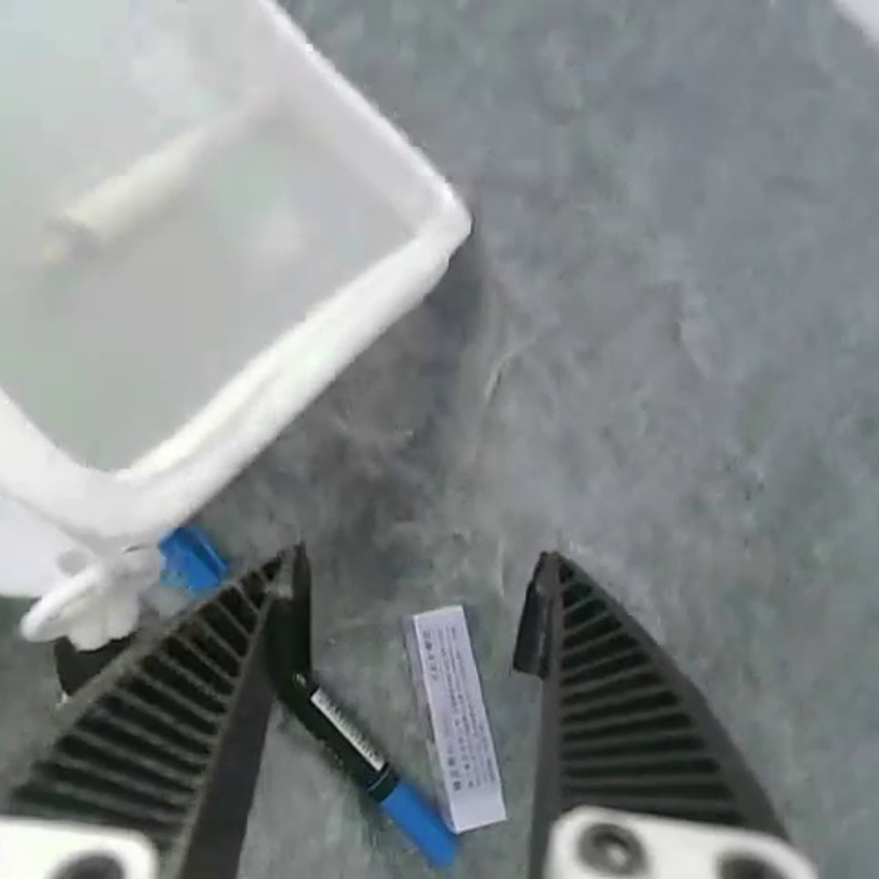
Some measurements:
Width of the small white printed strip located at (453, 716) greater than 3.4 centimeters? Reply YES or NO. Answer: NO.
